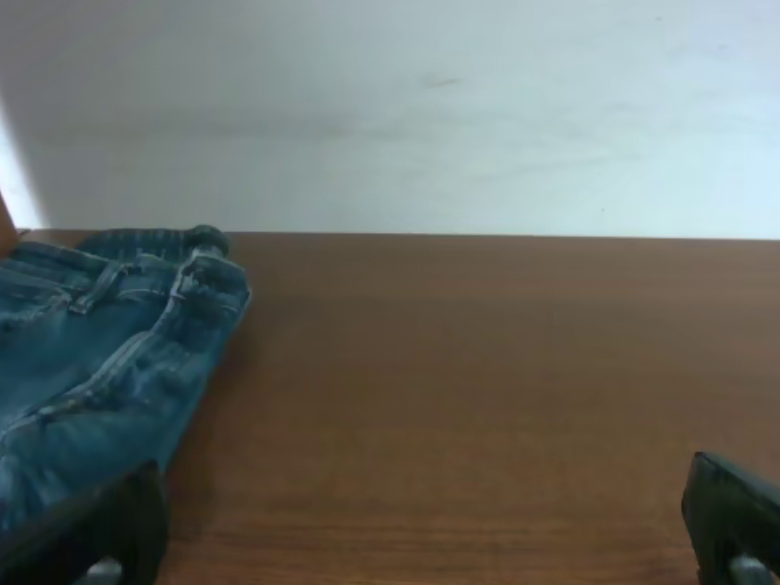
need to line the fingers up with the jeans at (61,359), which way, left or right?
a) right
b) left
b
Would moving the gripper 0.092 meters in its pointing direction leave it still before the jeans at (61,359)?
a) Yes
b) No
a
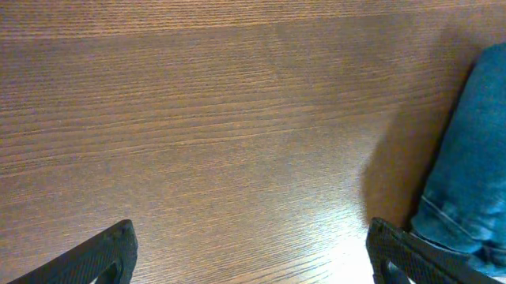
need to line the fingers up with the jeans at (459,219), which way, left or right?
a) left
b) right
b
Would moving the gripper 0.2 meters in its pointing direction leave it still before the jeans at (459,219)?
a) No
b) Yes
a
